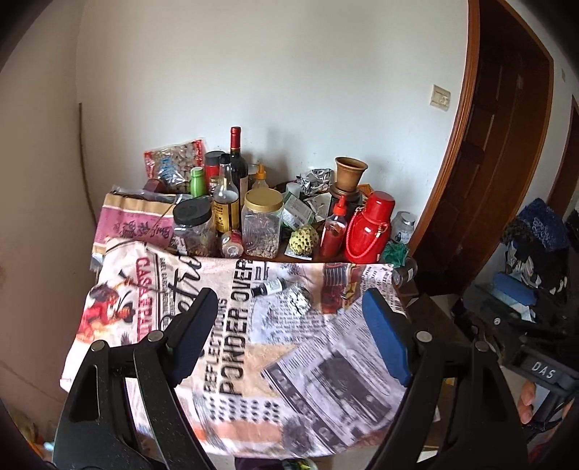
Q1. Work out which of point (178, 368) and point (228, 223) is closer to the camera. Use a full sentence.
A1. The nearer to the camera, of point (178, 368) and point (228, 223), is point (178, 368).

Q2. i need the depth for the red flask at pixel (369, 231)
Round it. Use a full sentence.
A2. From where the picture was taken, the red flask at pixel (369, 231) is about 0.48 meters away.

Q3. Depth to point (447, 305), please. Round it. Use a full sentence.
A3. The estimated depth of point (447, 305) from the camera is 1.26 meters.

